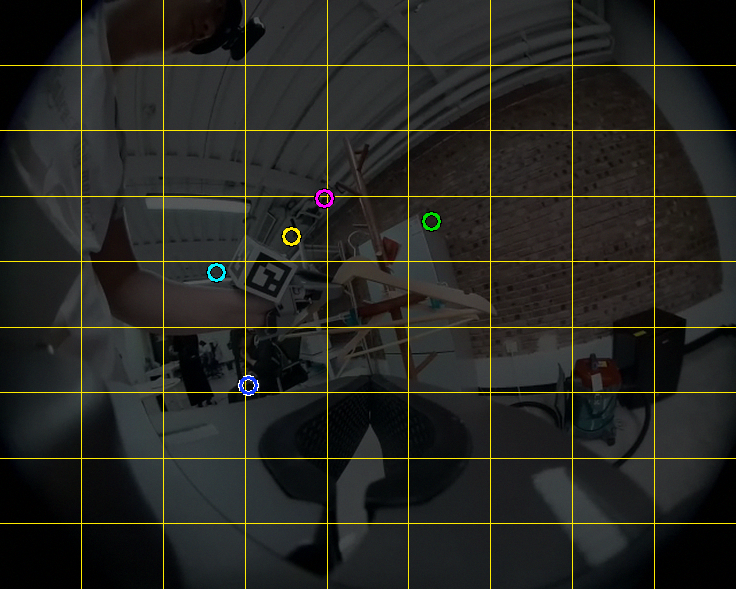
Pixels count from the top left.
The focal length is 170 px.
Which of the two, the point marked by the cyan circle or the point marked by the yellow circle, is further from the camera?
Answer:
the point marked by the cyan circle
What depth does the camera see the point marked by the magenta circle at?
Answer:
2.19 m
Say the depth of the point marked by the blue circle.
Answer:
1.37 m
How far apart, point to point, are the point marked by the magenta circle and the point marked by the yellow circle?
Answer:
1.10 m
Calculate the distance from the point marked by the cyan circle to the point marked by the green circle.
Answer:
5.09 m
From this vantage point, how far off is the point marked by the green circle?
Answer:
1.50 m
